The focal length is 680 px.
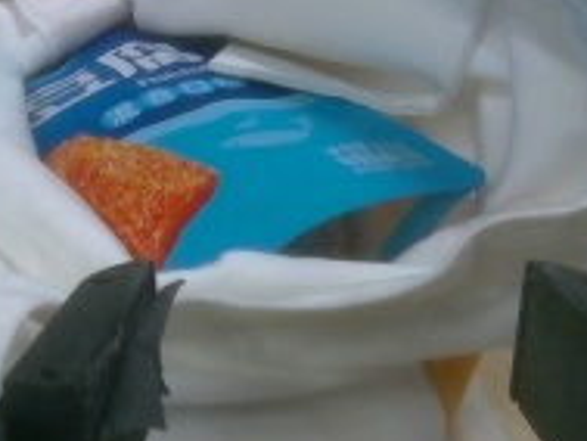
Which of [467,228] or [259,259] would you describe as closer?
[467,228]

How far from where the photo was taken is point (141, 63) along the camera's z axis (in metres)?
0.276

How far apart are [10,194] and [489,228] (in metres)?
0.139

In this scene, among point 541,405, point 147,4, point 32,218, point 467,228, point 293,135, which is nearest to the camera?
point 541,405

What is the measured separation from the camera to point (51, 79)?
28.5 centimetres

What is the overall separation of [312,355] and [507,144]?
116 mm

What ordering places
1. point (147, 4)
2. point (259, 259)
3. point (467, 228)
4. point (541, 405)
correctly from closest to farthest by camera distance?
point (541, 405) < point (467, 228) < point (259, 259) < point (147, 4)

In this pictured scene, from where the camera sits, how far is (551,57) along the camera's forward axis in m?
0.208

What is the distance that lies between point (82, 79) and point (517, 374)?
22.2 centimetres

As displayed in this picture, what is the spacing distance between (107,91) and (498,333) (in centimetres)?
17.3

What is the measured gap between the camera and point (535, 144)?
0.212 m

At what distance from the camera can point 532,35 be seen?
214 mm

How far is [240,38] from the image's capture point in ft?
0.958

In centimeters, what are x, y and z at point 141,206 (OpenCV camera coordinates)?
(-4.5, -0.4, 19.8)

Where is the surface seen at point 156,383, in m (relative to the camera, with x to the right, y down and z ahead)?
(-0.017, 0.021, 0.084)

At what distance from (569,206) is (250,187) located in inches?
3.97

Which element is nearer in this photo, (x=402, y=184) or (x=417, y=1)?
(x=402, y=184)

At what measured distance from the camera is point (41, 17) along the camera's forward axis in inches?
11.78

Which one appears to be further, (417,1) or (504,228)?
(417,1)

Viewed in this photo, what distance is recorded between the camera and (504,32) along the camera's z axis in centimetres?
23.4

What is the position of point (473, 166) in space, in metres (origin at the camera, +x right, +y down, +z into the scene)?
(0.059, -0.018, 0.225)

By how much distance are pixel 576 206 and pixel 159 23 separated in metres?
0.238

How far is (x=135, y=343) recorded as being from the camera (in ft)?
0.282
